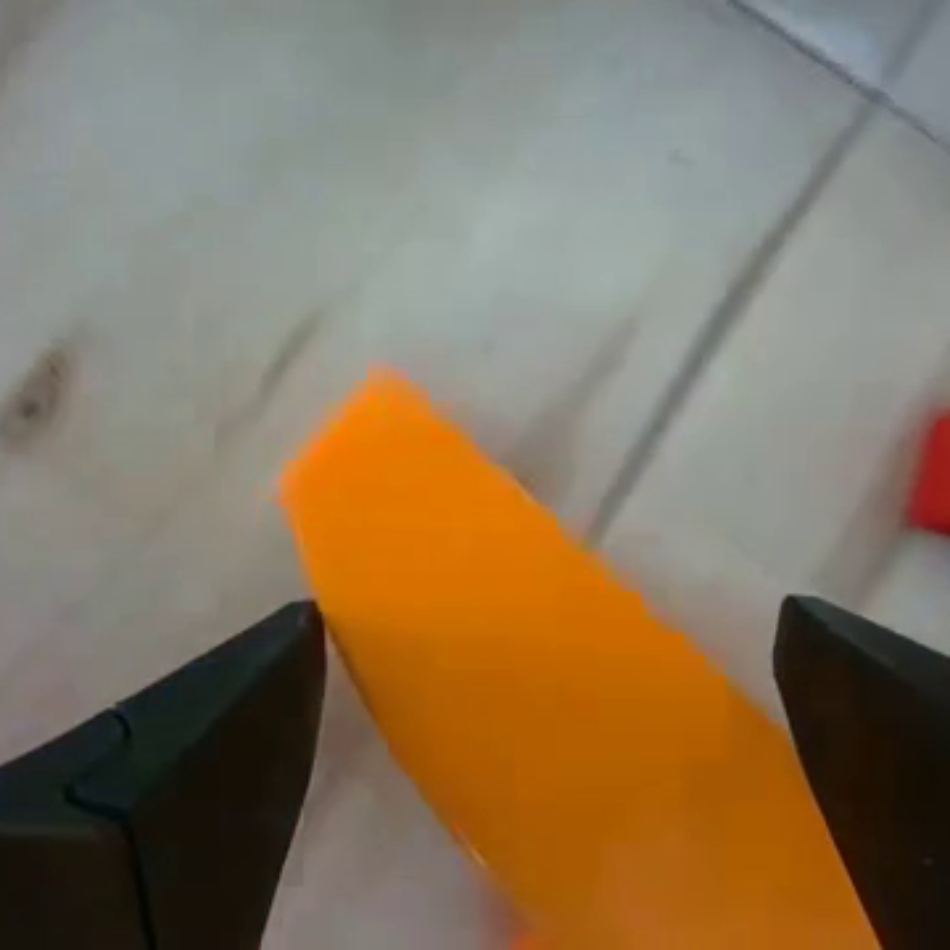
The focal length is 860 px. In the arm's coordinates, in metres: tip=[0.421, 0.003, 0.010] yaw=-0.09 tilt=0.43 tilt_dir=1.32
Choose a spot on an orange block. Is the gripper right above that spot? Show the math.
Orange block: at (539, 674)
Where the gripper would land: (558, 632)
Offset right in the image ≈ -0.003 m
Offset up in the image ≈ -0.005 m
Image right, in the arm's axes = (cos(yaw), sin(yaw)) = (cos(-0.09), sin(-0.09)) = (0.996, -0.090)
Image up, in the arm's axes = (-sin(yaw), cos(yaw)) = (0.090, 0.996)
Move = offset right · image right + offset up · image up = -0.003 · (0.996, -0.090) + (-0.005) · (0.090, 0.996) = (-0.003, -0.005) m
Target = tip + move = (0.421, 0.003) + (-0.003, -0.005) = (0.418, -0.002) m
Length of the move = √((-0.003)² + (-0.005)²) = 0.006 m
Lined up (within 0.02 m)? 0.006 < 0.02, so yes
